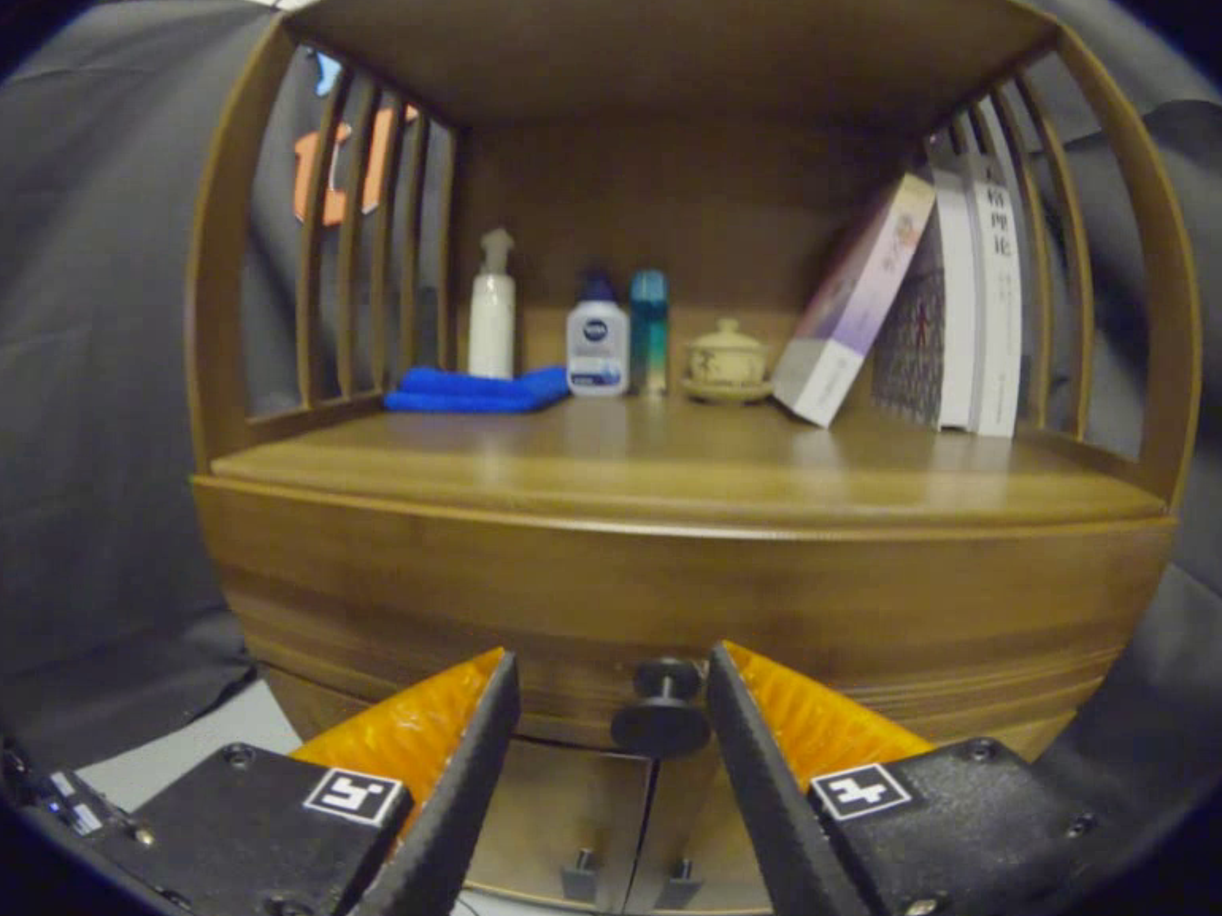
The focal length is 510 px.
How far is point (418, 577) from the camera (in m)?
0.204
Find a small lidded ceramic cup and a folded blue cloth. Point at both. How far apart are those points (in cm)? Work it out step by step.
Small lidded ceramic cup: pixel (726, 364), depth ≈ 42.9 cm
Folded blue cloth: pixel (478, 389), depth ≈ 40.8 cm
Offset in the image plane ≈ 21.0 cm
Depth offset = 42.9 − 40.8 = 2.1 cm
Straight-line distance = √(offset in the image plane² + depth offset²) = √(21.0² + 2.1²) = 21.1 cm
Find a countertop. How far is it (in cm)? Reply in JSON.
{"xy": [678, 469], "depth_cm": 23.9}
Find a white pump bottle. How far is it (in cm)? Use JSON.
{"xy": [491, 311], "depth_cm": 48.5}
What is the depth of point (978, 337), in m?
0.304
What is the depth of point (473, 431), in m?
0.329
